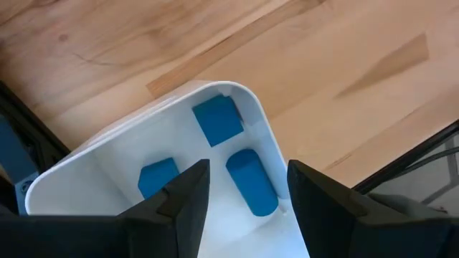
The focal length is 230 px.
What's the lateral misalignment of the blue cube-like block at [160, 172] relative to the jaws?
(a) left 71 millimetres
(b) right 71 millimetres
(a) left 71 millimetres

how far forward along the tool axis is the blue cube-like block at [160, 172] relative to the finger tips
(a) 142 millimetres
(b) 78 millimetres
(b) 78 millimetres

